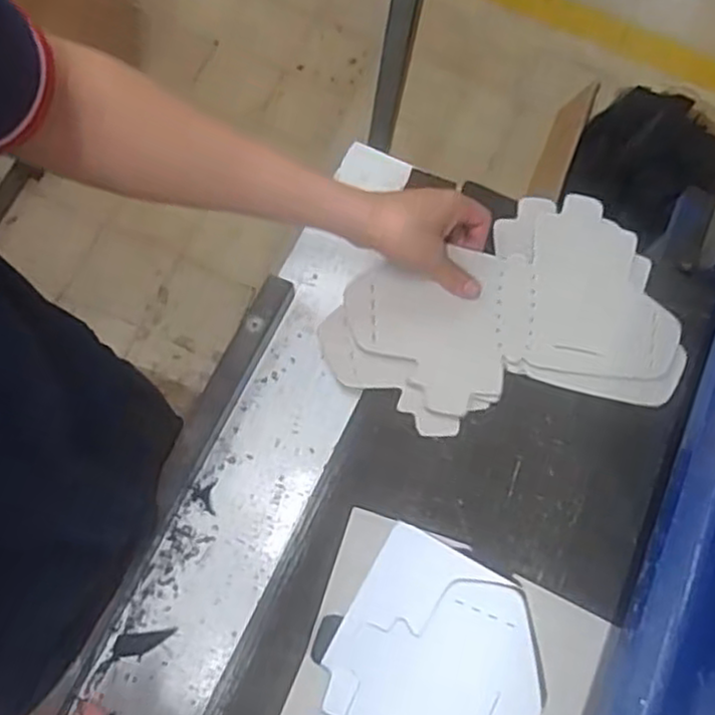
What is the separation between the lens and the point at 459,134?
1.944 metres

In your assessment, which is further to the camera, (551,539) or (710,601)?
(551,539)

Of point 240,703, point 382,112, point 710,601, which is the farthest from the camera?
point 382,112

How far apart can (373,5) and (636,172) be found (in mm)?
907

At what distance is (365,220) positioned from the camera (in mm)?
570

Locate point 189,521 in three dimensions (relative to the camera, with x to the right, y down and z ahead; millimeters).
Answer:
(-140, 136, 602)

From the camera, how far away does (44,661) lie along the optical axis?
45.4 centimetres

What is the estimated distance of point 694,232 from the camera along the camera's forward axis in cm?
74.6

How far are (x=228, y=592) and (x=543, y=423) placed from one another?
300mm

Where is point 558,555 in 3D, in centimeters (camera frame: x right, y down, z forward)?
(16.4, 16.1, 58.9)

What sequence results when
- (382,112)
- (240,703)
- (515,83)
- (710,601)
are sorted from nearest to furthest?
(710,601) < (240,703) < (382,112) < (515,83)

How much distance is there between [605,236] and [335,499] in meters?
0.338

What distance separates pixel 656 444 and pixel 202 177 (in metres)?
0.436

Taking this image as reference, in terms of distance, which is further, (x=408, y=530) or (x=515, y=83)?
(x=515, y=83)

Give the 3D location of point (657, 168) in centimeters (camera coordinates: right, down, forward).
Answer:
(62.6, -39.5, 151.5)

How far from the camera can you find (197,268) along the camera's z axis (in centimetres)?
172.3

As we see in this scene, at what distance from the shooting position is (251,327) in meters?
0.631

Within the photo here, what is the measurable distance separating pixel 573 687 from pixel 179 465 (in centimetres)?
35.7

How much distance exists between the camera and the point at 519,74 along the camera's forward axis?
2090 mm

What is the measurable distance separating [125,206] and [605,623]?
4.774 ft

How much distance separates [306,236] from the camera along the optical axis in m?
0.680

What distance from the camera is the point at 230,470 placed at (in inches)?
24.37

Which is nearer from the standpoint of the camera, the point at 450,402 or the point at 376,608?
the point at 376,608
